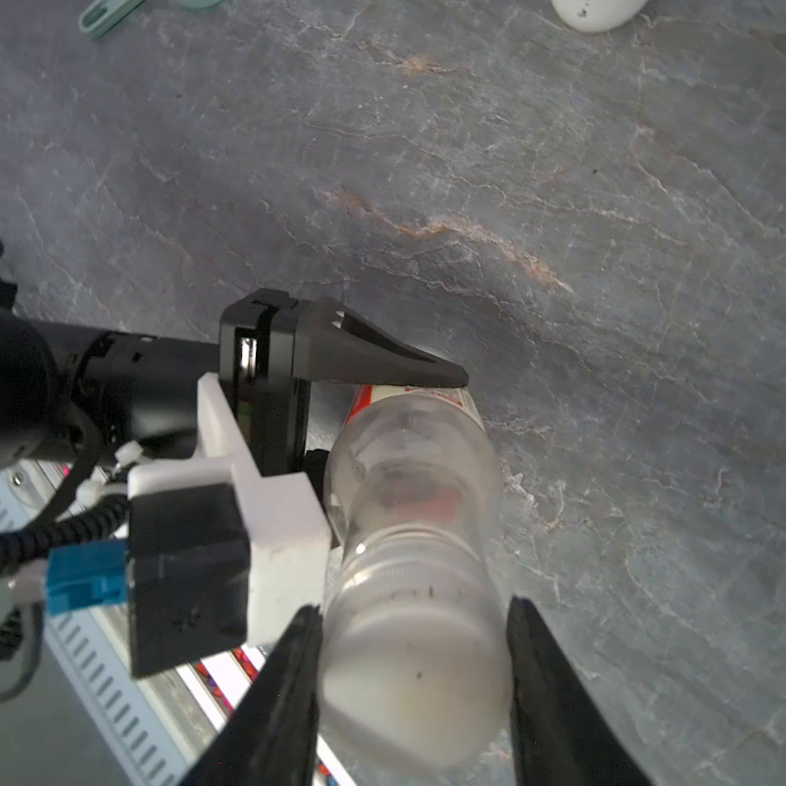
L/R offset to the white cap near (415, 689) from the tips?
0.1 cm right.
